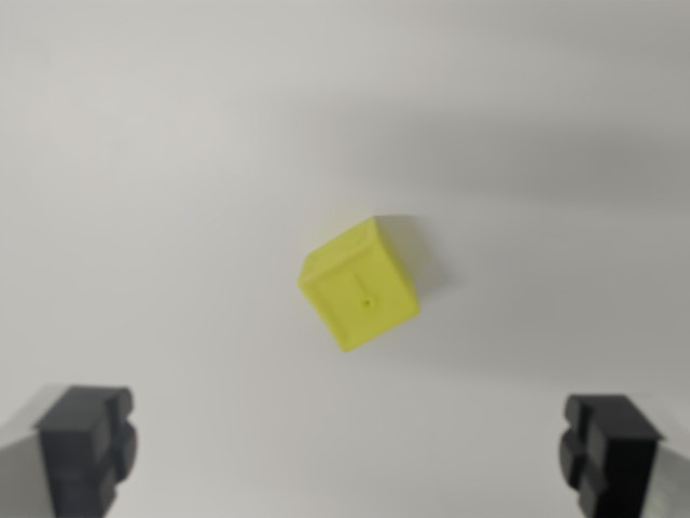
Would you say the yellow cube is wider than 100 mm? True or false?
false
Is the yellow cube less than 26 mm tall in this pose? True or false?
false
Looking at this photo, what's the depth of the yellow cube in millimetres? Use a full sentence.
The range from the camera to the yellow cube is 313 mm.
